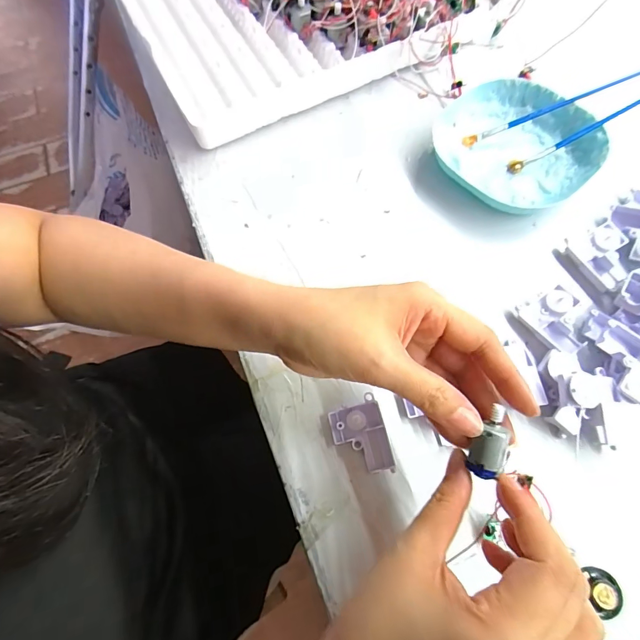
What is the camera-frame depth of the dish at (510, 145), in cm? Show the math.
Opposite edges: (454, 100), (576, 192)
Real size across the line of sight ≈ 13.5 cm
Size in the image = √((576 − 454)² + (192 − 100)²) = 153 px
Focal length ≈ 390 px
Depth = focal length × real size / size in the image = 390 × 13.5 / 153 = 34.4 cm
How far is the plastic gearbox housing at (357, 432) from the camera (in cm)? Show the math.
Opposite edges: (369, 392), (393, 471)
Real size across the line of sight ≈ 5.7 cm
Size in the image = √((393 − 369)² + (471 − 392)²) = 83 px
Depth = focal length × real size / size in the image = 390 × 5.7 / 83 = 26.8 cm
